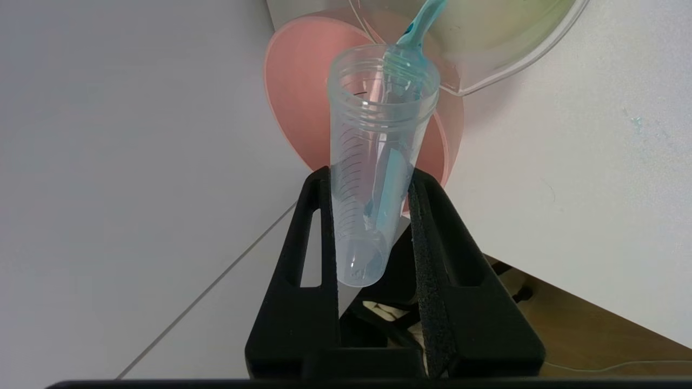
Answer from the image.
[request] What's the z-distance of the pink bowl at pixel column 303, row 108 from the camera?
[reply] Approximately 28.9 centimeters
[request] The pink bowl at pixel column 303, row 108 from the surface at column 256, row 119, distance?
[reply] Approximately 8.5 centimeters
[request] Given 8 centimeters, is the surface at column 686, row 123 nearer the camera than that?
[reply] No
